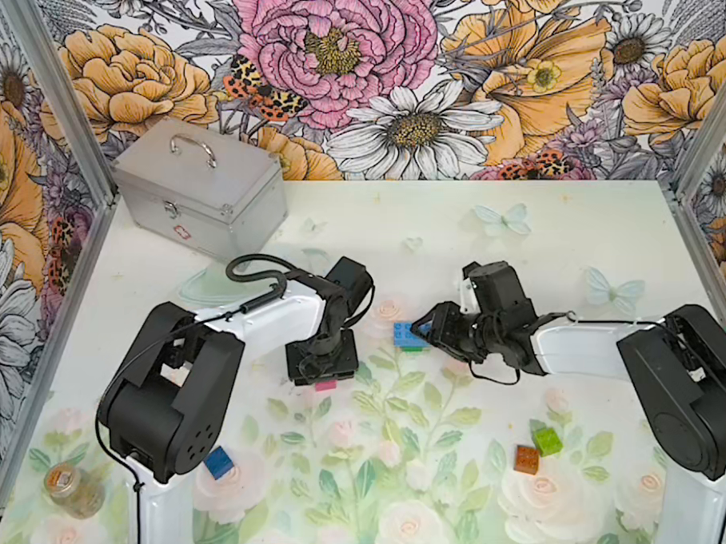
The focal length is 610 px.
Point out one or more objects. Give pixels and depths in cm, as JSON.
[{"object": "orange lego brick", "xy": [526, 460], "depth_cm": 86.9}, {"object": "lime green lego brick", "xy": [548, 440], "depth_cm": 89.0}, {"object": "silver metal case", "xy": [198, 188], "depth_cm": 102.8}, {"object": "small glass jar", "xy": [80, 493], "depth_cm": 80.8}]
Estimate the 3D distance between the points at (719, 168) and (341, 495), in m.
0.925
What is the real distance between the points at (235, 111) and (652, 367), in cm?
86.3
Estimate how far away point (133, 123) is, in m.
1.159
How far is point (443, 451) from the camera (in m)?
0.895
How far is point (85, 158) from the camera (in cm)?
118.1
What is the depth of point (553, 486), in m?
0.863
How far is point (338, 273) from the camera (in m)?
0.821
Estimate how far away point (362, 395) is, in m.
0.949
